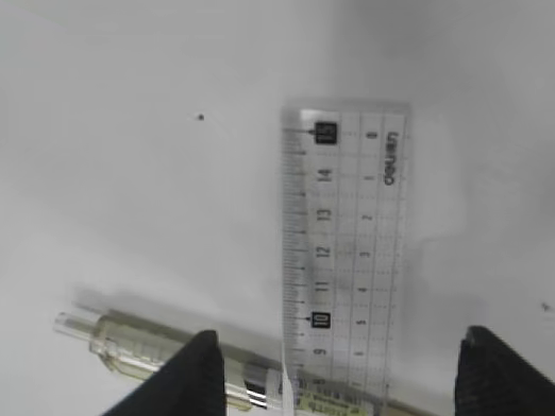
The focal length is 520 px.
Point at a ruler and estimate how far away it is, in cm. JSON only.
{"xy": [346, 154], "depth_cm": 12.3}
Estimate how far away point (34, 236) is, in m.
0.143
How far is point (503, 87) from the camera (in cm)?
11.3
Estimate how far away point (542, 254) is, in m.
0.133
